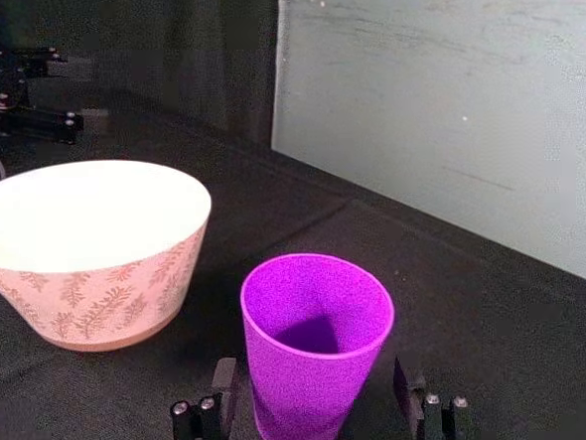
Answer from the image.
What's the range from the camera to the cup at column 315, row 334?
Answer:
204 mm
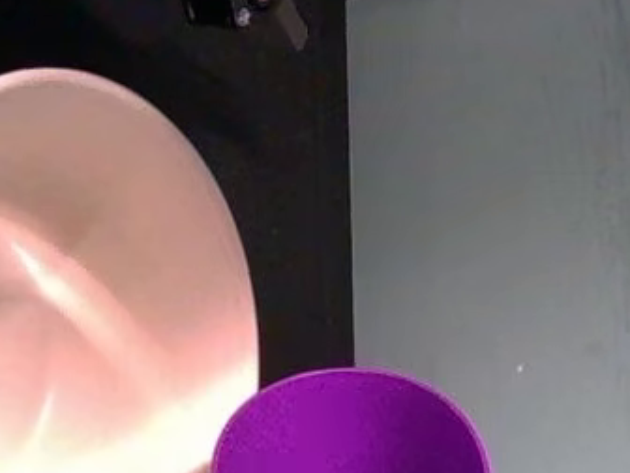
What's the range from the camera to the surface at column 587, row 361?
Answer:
692 mm
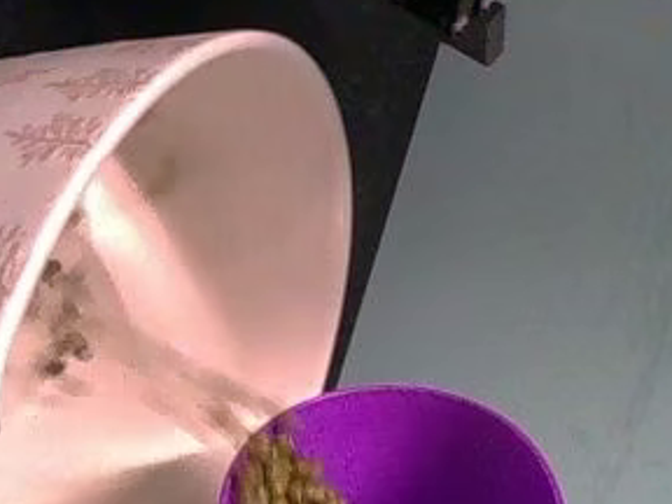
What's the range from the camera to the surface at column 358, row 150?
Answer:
444 mm
